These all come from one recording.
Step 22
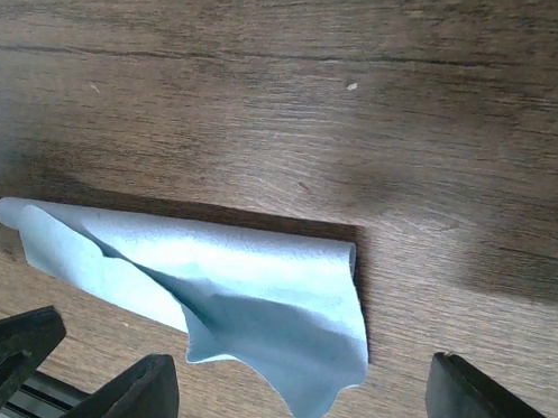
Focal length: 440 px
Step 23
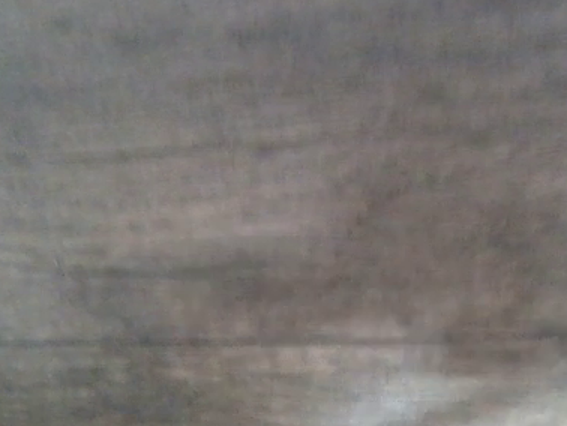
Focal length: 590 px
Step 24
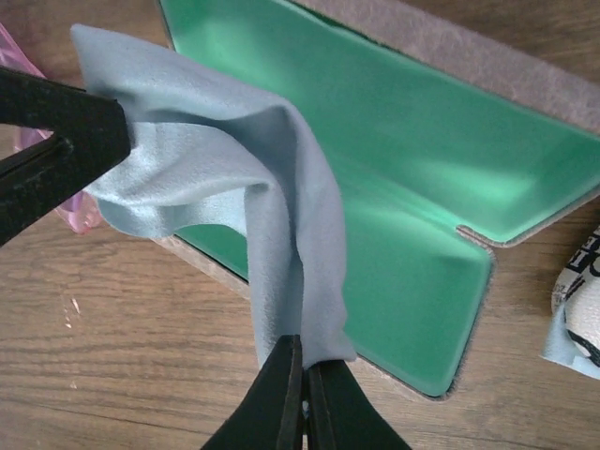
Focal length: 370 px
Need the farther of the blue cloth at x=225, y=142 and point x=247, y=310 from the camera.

Point x=247, y=310

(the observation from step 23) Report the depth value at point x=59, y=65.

Approximately 4.9 in

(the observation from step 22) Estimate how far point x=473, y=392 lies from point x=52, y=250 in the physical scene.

Approximately 5.8 in

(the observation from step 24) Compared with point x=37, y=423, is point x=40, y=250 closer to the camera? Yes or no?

Yes

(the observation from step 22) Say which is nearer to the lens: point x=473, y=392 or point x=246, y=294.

Point x=473, y=392

